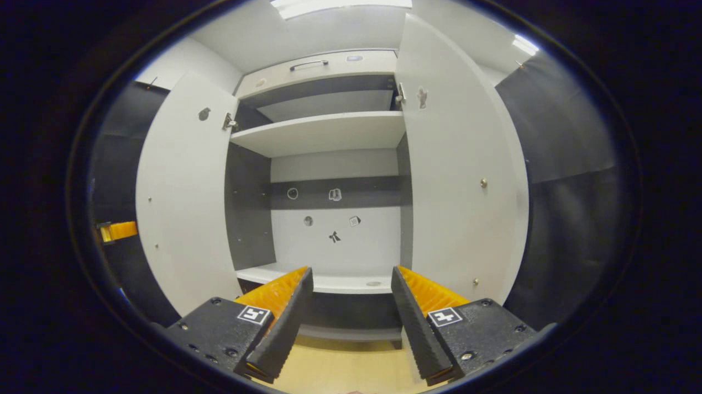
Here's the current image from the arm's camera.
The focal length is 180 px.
Camera-wise, the spot at (232, 245) or the spot at (426, 212), which is closer?
Answer: It looks like the spot at (426, 212) is nearer.
For this photo, is the spot at (492, 124) or the spot at (378, 100) closer to the camera?
Answer: the spot at (492, 124)
For this image, determine the depth of the spot at (235, 162). Round it.
Answer: Close to 48 centimetres.
The spot at (326, 318) or the spot at (237, 124), farther from camera?
Answer: The spot at (326, 318) is the more distant one.
The spot at (378, 100) from the spot at (232, 245), distance? Round it.
Answer: ~71 centimetres
Measure the spot at (492, 124) to the spot at (326, 318), straight line. Round it.
Answer: Roughly 74 centimetres in a straight line.
Any idea how far the spot at (237, 124) is from the spot at (235, 162)? Round it.
Answer: 14 centimetres or so.
